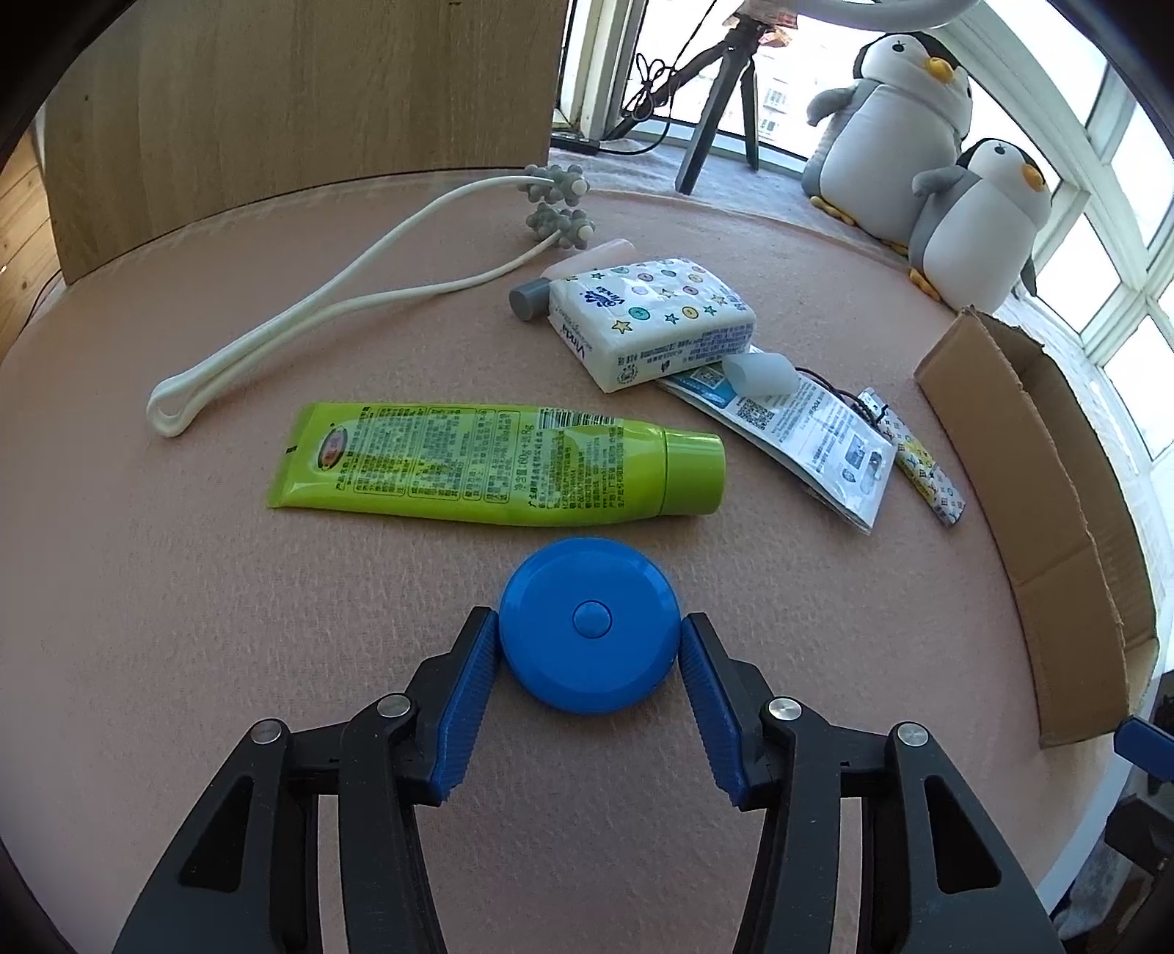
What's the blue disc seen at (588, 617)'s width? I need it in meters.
0.048 m

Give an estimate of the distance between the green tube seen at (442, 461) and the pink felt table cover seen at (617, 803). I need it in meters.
0.116 m

